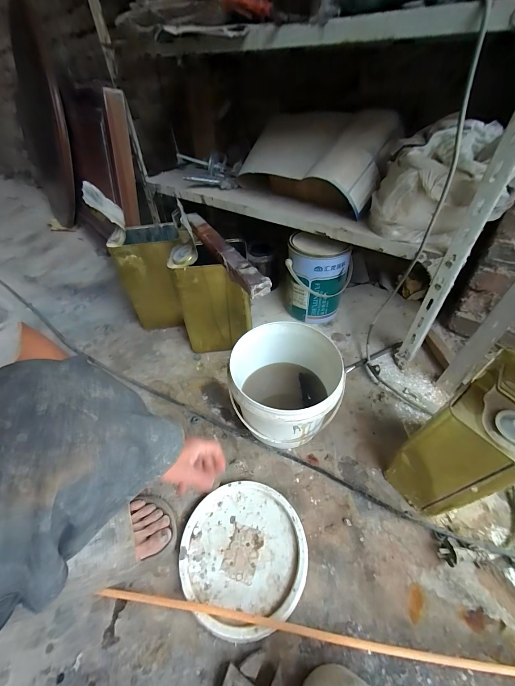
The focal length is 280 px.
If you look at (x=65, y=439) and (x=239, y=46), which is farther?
(x=239, y=46)

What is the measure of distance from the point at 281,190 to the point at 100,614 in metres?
0.92

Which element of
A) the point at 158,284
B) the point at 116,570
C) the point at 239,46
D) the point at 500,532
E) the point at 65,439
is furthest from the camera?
the point at 158,284

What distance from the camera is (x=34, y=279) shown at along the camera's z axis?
102.8cm

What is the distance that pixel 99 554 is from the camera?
0.40m

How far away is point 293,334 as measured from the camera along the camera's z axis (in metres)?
0.58

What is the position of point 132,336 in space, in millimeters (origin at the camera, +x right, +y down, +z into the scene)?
(-364, -20, 813)

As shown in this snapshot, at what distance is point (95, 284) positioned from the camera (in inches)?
39.40

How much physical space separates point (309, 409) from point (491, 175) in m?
0.45

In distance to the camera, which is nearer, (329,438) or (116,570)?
(116,570)

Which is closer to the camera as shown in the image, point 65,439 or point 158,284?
point 65,439

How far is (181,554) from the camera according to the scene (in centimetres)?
44.7

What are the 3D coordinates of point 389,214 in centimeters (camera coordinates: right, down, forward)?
(25.8, -25.2, 55.0)

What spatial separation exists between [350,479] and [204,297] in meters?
0.49

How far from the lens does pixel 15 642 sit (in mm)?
393

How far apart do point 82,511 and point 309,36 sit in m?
0.71

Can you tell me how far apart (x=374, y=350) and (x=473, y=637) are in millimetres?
520

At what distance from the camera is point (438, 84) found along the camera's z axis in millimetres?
653

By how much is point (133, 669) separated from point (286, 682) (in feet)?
0.67

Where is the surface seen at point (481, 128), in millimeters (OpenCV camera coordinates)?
(397, -381, 498)

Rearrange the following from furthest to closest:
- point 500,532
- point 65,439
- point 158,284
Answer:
point 158,284 > point 500,532 > point 65,439

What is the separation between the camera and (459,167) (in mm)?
473

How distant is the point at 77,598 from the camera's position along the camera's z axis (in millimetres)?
424
